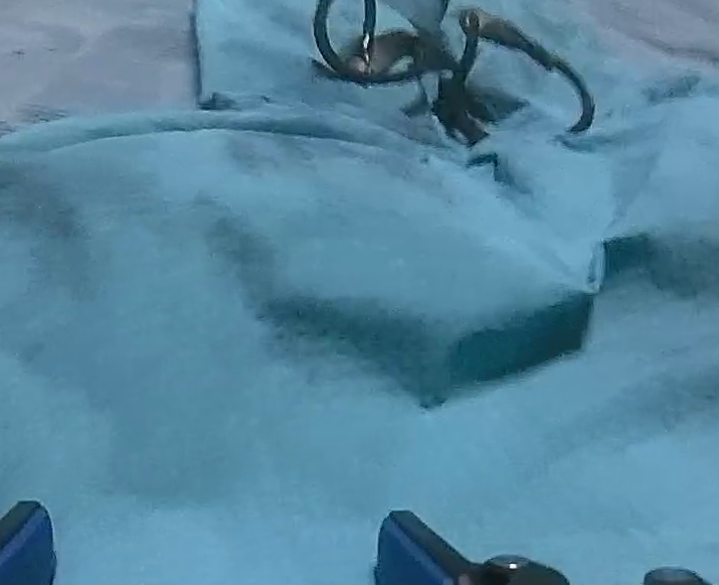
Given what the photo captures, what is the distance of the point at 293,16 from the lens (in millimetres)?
423

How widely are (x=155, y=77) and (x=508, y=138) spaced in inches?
8.36

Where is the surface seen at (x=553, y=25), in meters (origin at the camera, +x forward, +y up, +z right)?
(0.470, 0.174, 0.132)

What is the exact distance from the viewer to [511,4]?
479mm

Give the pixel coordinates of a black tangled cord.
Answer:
(406, 36)

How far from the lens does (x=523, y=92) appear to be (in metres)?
0.40

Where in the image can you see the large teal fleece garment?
[155, 318]

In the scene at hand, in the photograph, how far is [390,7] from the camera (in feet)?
1.45

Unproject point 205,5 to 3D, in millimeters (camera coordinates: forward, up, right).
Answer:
(429, 174, -86)

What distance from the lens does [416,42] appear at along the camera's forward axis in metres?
0.42

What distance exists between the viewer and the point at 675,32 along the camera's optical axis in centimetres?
56.4

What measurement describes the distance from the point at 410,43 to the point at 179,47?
0.522 feet

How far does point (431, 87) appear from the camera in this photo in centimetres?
39.5

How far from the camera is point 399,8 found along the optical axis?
443 millimetres
